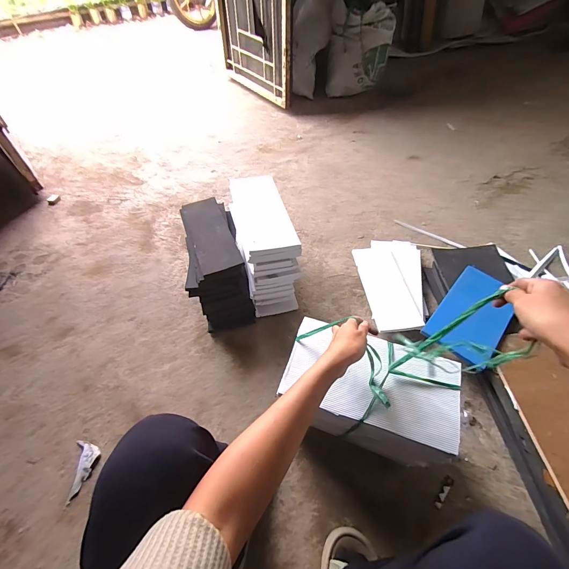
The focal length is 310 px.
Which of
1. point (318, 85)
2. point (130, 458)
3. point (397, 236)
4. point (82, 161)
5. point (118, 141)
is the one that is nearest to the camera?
point (130, 458)

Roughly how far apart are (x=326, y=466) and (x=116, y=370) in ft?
1.835

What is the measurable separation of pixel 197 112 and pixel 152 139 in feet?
1.306

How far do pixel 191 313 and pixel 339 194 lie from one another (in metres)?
0.734

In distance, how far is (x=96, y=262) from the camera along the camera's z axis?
1031 millimetres

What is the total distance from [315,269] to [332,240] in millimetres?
149

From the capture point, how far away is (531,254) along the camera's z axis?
1019 mm

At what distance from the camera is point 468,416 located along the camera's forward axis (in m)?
0.709

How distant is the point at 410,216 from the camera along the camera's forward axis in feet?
3.736

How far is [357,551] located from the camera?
21.47 inches

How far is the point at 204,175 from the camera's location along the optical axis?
134.7cm

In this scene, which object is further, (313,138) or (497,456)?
(313,138)

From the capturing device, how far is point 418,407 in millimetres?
511

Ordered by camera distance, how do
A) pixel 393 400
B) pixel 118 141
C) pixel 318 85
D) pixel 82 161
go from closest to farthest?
1. pixel 393 400
2. pixel 82 161
3. pixel 118 141
4. pixel 318 85

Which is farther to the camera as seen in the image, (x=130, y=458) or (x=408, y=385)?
(x=408, y=385)

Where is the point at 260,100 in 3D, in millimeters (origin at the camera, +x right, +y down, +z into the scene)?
(-145, -1088, 1846)

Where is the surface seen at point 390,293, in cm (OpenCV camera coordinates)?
(29.8, 2.5, 87.6)

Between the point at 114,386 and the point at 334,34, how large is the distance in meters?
2.197

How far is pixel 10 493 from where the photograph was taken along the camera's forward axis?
627 mm

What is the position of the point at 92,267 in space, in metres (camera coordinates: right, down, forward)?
(-0.626, -0.055, 1.017)

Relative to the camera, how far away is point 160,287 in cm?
96.2

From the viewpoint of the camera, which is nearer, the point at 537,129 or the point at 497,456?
the point at 497,456

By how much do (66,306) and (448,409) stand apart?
3.293 feet
